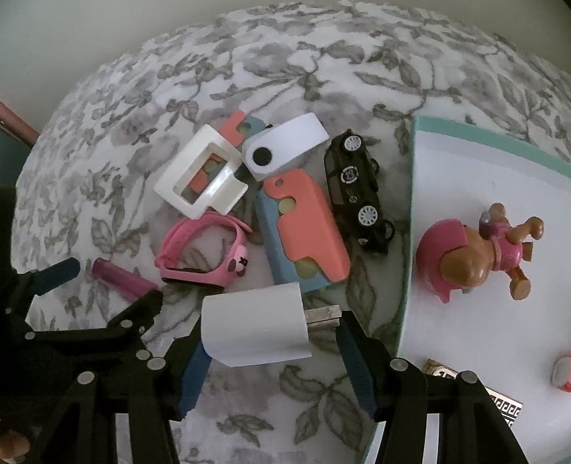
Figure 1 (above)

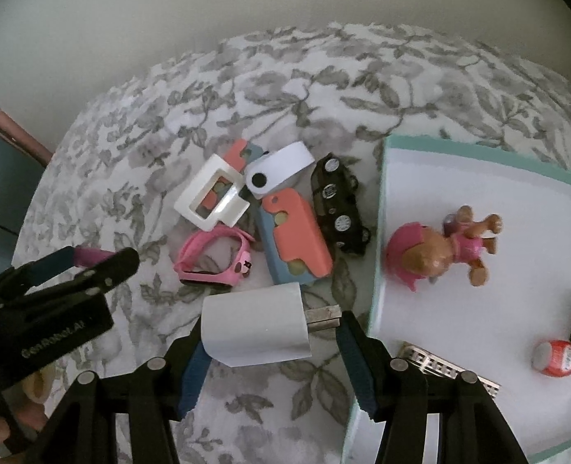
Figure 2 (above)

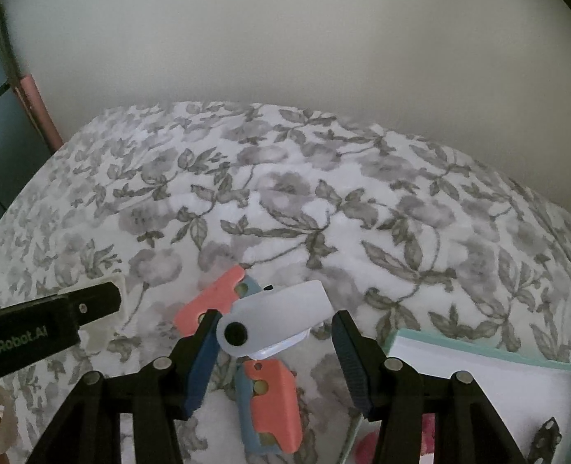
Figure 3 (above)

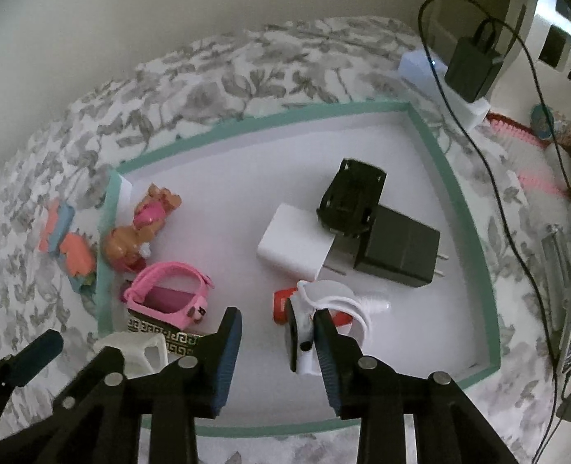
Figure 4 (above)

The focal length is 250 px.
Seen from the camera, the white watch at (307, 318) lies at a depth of 12 cm.
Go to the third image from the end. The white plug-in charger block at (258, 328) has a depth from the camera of 9 cm.
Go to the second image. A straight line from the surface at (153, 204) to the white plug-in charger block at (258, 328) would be 22 cm long.
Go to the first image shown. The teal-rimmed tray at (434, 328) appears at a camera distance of 12 cm.
